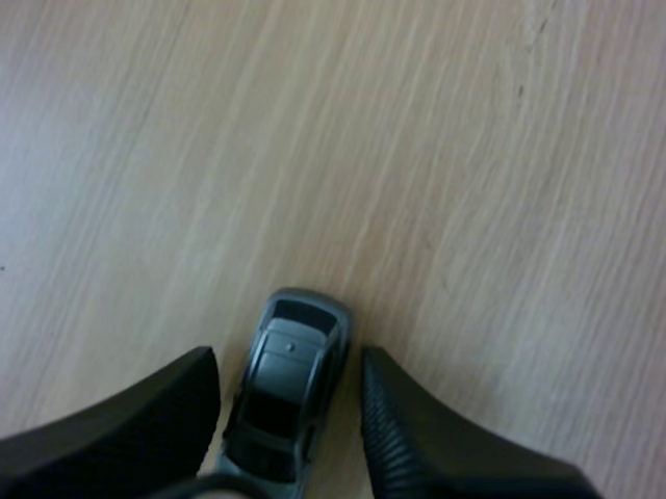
1. How far is the grey car located at (284, 395) located from the surface at (214, 241)? (in mm) Roughly is fine. Write numbers in words.
Fifty-five millimetres
2. What's the range from the camera to the grey car located at (284, 395)? (in mm) Roughly is fine. Write numbers in words.
One hundred eight millimetres
3. How much distance separates the camera from the surface at (578, 52)? (in mm) Roughly is fine. Write numbers in words.
One hundred twenty-five millimetres
